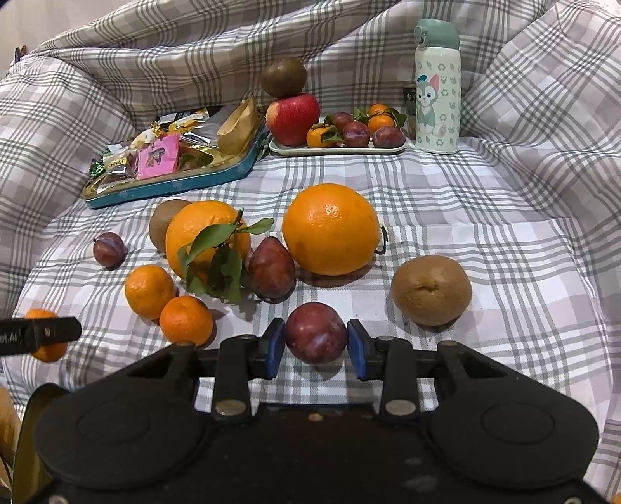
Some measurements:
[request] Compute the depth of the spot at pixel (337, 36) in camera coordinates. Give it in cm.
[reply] 35.2 centimetres
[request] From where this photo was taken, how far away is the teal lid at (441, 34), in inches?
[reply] 10.4 inches
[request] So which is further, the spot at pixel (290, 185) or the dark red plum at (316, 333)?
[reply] The spot at pixel (290, 185)
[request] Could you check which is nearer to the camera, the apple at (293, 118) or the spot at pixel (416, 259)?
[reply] The spot at pixel (416, 259)
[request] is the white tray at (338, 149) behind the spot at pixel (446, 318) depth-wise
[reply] Yes
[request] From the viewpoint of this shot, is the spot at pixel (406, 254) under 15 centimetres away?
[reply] No
